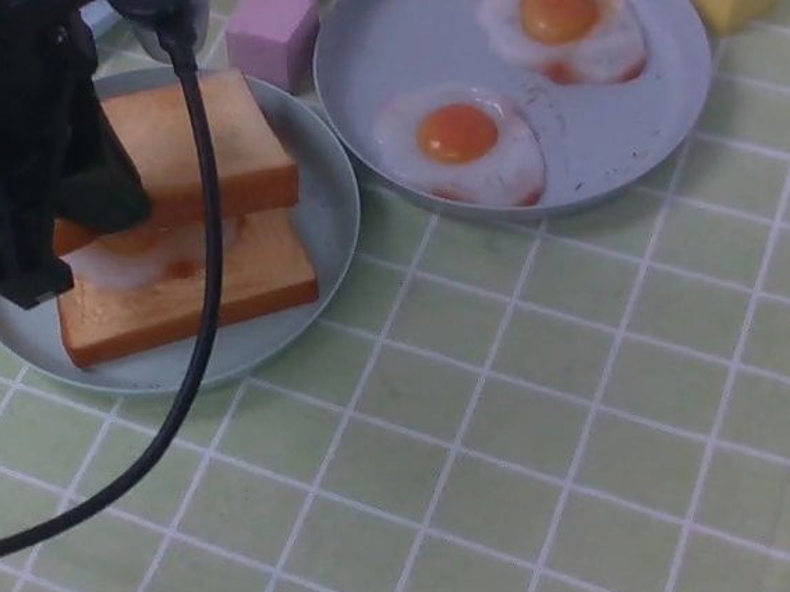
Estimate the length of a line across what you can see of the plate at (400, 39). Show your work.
Real size ≈ 18.4 cm
Opposite edges: (328, 115), (700, 22)
Apparent size = sqrt((700 - 328)^2 + (115 - 22)^2) = 383 px
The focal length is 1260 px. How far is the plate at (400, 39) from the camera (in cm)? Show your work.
Distance from the camera = focal length * real size / apparent size = 1260 * 18.4 / 383 = 60.5 cm
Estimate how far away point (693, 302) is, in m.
0.55
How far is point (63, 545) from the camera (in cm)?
52.7
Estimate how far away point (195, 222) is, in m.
0.55
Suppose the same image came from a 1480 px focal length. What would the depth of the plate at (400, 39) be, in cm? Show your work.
Distance from the camera = focal length * real size / apparent size = 1480 * 18.4 / 383 = 71.1 cm
